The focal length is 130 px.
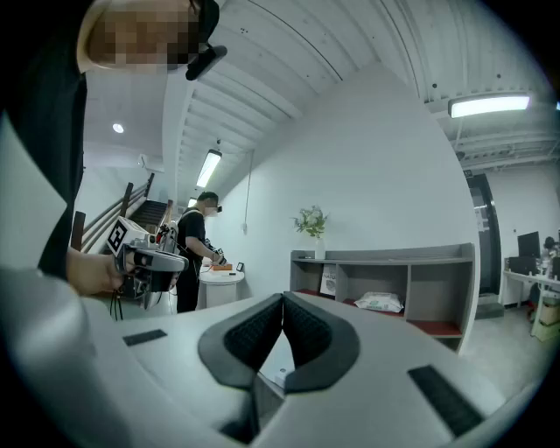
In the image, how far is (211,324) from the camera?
51 mm

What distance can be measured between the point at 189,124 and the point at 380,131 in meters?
2.256

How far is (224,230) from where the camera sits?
2.451m

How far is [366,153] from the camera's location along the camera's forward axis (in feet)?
2.199

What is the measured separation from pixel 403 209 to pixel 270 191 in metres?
1.183

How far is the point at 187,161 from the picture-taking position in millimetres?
2187

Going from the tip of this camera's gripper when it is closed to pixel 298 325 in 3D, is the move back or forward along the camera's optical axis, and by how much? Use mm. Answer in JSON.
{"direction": "back", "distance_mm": 31}

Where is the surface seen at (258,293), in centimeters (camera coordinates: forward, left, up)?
(127.4, 23.8, -70.4)

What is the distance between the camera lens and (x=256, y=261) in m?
1.398

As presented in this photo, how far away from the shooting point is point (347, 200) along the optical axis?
73.6cm

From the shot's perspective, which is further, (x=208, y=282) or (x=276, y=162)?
(x=276, y=162)

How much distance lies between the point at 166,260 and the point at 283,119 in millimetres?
1949

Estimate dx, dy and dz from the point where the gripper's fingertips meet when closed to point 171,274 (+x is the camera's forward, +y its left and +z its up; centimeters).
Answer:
(10.6, 21.6, -4.5)

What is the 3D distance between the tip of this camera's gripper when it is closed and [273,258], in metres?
1.109

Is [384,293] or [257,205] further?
[257,205]

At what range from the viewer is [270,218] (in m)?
1.321

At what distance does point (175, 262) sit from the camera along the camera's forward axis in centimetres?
20.0

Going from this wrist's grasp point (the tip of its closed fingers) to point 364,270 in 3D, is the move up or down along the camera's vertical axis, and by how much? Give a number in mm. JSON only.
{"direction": "down", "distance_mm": 179}

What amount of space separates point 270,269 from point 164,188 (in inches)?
157.09

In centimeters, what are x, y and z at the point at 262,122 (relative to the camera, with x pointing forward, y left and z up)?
(152.2, 26.5, 139.2)

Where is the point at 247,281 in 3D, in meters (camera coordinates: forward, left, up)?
(1.488, 0.411, -0.665)

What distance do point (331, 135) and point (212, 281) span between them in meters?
1.557

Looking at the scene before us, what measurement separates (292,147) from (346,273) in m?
1.234

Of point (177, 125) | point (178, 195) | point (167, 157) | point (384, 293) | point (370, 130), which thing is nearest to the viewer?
point (384, 293)

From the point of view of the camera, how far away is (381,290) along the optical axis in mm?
511

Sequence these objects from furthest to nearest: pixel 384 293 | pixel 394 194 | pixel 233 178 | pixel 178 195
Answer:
pixel 178 195
pixel 233 178
pixel 394 194
pixel 384 293

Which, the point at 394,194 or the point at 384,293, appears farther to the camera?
the point at 394,194
